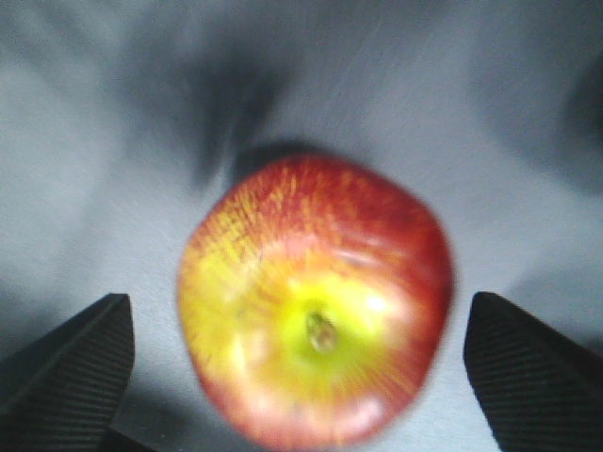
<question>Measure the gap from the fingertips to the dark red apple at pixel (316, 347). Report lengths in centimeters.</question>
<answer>around 1.3cm</answer>
